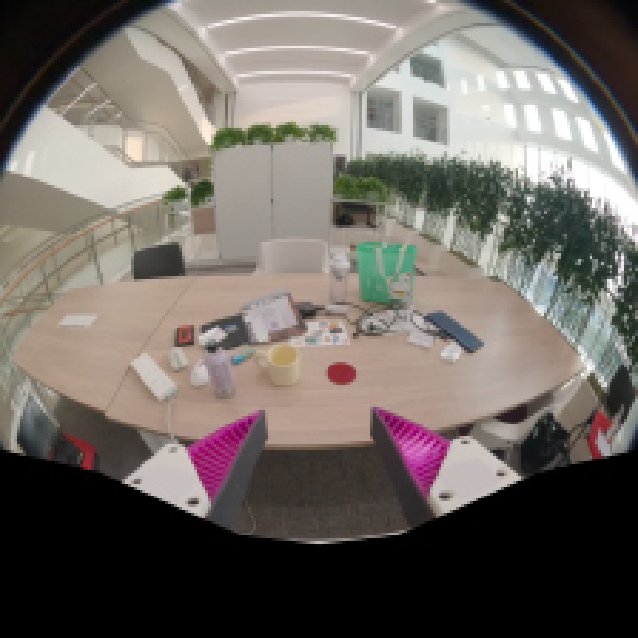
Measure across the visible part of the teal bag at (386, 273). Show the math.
Actual size ≈ 24.0 cm
Opposite edges: (360, 273), (414, 273)
Size in the image = 414 − 360 = 54 px
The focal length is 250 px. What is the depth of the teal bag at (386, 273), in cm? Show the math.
Distance from the camera = focal length × actual size / size in the image = 250 × 24.0 / 54 = 111.1 cm
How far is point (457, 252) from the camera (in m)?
3.256
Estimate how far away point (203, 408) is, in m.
0.588
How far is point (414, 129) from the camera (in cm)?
472.2
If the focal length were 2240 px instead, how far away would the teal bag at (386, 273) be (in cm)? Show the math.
Distance from the camera = focal length × actual size / size in the image = 2240 × 24.0 / 54 = 995.6 cm
